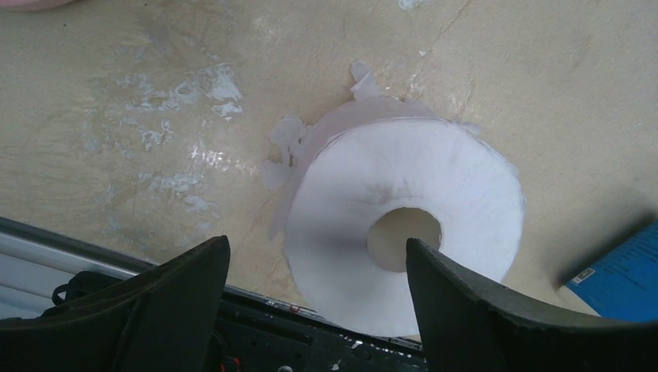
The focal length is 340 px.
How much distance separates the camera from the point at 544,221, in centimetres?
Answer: About 27.1 cm.
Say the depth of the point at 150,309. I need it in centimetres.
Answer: Roughly 8.2 cm from the viewpoint.
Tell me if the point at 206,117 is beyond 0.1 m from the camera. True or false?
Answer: True
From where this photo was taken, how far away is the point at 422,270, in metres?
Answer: Around 0.119 m.
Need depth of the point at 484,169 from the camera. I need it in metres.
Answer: The depth is 0.143 m.
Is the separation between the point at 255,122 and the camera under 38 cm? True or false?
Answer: True
